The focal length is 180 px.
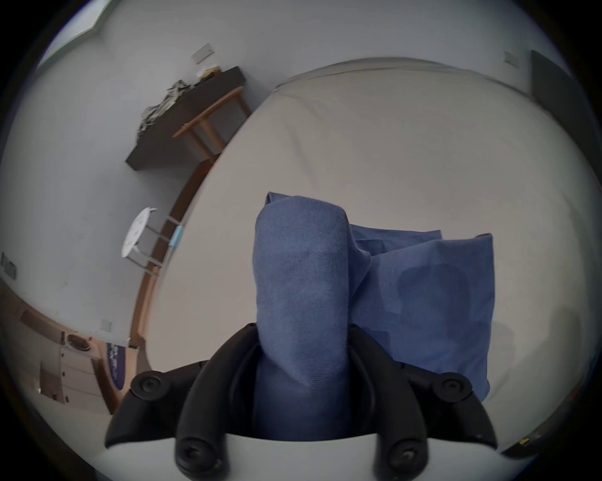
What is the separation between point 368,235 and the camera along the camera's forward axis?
183 millimetres

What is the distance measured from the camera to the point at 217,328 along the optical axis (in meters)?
0.198

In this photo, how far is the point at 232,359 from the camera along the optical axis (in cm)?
6.2

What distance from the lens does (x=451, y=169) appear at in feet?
0.597

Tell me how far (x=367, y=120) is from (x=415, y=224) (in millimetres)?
263

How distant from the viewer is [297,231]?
0.278 ft

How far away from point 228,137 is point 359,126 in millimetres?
1241

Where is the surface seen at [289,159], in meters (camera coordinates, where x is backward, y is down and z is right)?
(-0.304, -0.149, -0.022)

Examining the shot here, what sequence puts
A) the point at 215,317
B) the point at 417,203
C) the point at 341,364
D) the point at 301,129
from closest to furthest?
the point at 341,364
the point at 417,203
the point at 215,317
the point at 301,129

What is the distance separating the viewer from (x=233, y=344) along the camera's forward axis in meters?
0.072

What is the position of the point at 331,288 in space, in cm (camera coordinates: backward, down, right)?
(-8.0, 2.2, 1.4)

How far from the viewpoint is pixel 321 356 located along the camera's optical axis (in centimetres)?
6.8

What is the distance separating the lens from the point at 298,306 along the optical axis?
0.251 feet

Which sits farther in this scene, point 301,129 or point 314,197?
point 301,129

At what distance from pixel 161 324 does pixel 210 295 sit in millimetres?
152

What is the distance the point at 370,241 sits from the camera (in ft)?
0.570

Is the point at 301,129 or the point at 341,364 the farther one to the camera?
the point at 301,129

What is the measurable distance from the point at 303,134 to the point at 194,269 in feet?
1.112

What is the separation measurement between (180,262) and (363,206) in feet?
1.076

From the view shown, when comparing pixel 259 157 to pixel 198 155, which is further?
pixel 198 155

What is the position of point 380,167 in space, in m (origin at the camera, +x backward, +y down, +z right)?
(-0.226, -0.106, 0.113)

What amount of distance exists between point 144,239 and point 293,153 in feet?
4.989

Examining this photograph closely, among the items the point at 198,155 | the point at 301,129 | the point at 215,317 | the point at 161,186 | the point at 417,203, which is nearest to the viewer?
the point at 417,203
